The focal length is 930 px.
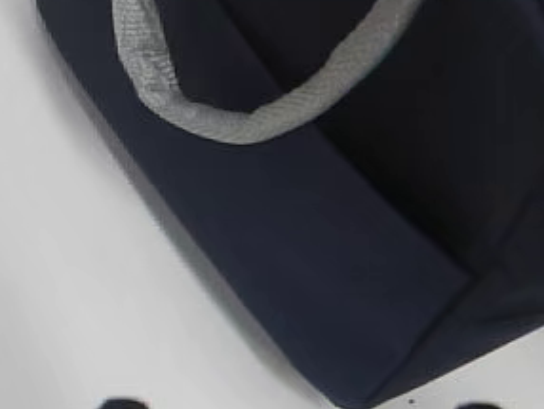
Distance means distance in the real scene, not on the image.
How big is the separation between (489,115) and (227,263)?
16.3 centimetres

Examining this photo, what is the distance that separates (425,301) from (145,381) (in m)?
0.139

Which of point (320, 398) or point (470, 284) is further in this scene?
point (320, 398)

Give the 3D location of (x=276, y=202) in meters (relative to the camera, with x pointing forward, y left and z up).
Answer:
(0.335, -0.002, 0.001)

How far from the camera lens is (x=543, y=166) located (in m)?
0.241

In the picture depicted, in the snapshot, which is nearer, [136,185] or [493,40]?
[493,40]

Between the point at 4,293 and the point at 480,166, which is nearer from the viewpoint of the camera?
the point at 480,166

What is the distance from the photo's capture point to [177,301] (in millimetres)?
403

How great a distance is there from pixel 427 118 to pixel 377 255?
0.060 m

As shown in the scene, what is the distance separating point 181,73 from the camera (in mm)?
332

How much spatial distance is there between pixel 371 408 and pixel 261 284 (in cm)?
6.8

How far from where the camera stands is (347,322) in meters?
0.339

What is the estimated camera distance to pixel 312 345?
0.363m

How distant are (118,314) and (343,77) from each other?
17.1cm

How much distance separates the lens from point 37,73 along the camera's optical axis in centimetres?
43.2

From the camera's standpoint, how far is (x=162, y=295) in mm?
402

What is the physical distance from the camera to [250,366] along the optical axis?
0.397 meters

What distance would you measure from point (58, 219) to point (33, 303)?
0.039 meters

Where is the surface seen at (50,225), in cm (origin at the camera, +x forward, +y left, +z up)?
(40.5, 9.5, -0.9)

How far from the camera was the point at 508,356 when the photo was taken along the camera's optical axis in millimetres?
421

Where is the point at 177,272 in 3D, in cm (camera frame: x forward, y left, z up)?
(40.8, 4.1, -3.0)
